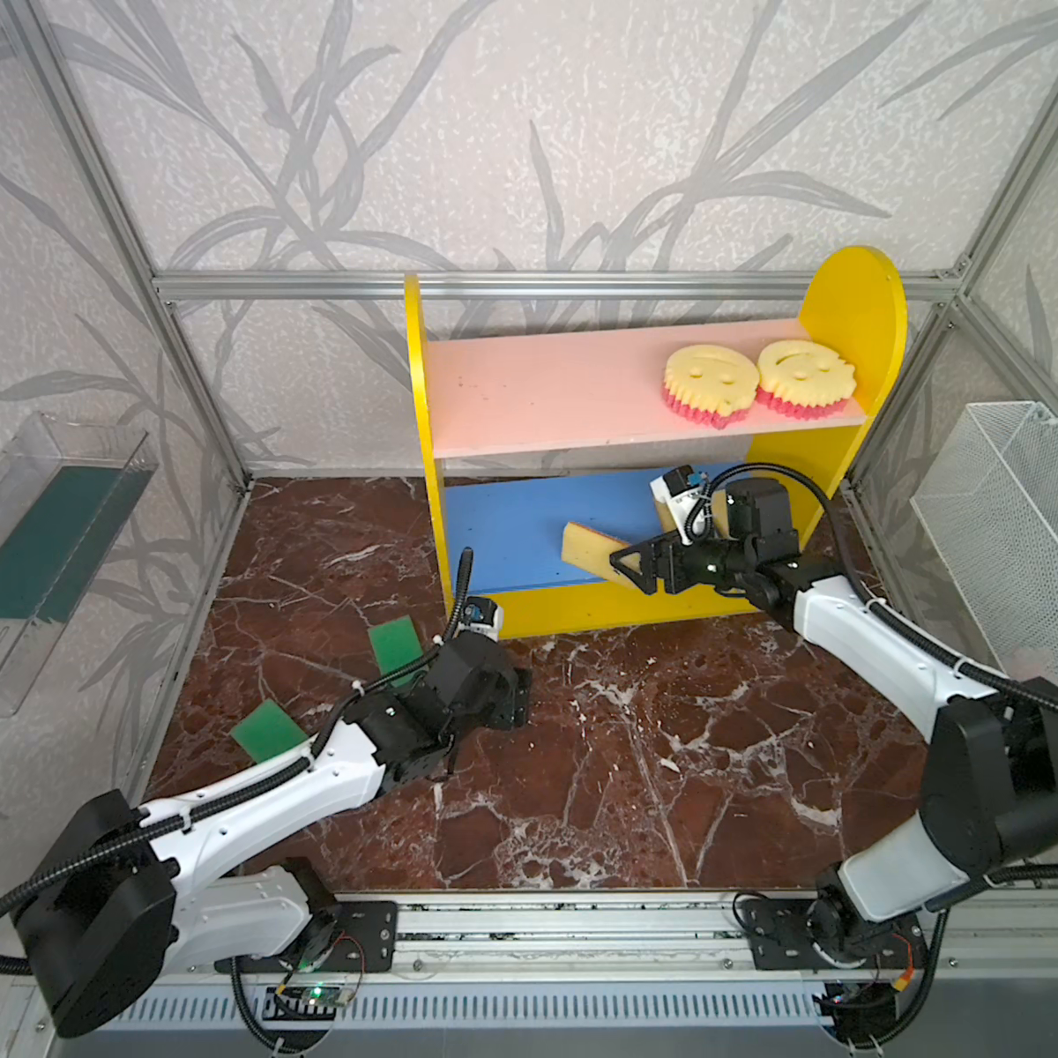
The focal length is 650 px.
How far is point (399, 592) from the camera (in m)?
1.07
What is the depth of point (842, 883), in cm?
65.7
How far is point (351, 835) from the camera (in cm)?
82.8
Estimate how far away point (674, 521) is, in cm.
78.5
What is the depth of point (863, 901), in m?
0.63
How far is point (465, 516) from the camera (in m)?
0.99
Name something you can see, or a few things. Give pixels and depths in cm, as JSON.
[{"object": "aluminium base rail", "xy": [674, 950], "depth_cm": 74.5}]
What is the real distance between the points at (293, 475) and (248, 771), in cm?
83.8
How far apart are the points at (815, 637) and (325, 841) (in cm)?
63.9
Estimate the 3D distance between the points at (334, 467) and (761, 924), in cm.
101.2
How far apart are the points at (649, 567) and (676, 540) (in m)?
0.05
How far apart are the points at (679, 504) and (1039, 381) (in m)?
0.50
